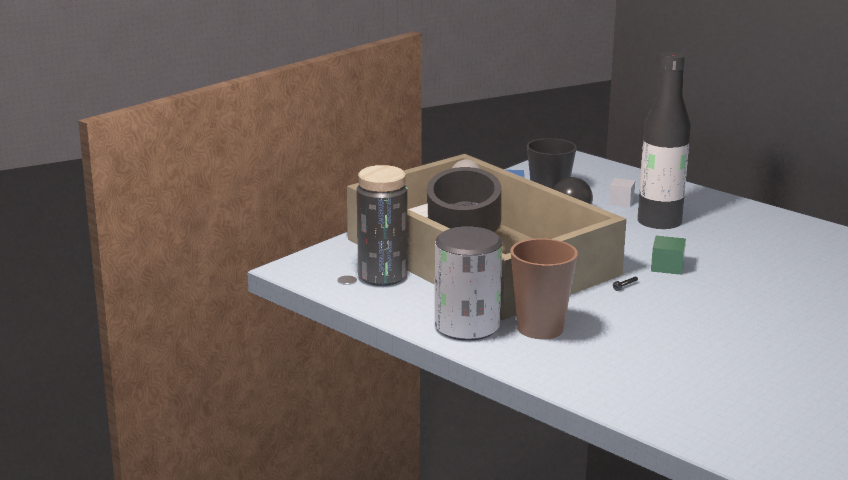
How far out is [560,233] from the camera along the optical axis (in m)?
1.691

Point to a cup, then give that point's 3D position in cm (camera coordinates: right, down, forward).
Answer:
(550, 160), at (17.3, -10.9, 182.0)

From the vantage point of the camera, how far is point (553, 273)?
1.438m

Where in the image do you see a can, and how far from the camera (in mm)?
(467, 283), 1444 mm

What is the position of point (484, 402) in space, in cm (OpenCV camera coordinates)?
(14.6, 39.2, 320.3)

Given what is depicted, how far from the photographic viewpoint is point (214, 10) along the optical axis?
4815 millimetres

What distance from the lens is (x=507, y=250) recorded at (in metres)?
1.699

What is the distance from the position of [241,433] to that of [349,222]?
0.593 metres

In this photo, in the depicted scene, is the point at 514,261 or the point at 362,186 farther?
the point at 362,186

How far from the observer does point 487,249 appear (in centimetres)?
143.7

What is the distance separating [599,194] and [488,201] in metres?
0.325

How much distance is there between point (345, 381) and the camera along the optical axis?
2328 millimetres

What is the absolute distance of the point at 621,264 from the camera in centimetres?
163.1

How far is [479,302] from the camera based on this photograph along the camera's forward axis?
1455mm

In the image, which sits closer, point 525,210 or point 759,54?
point 525,210

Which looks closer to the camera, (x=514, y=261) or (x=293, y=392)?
(x=514, y=261)

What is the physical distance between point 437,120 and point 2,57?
1.648m

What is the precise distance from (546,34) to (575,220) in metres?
3.949

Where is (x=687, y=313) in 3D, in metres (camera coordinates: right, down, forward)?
(0.306, 0.085, 1.542)
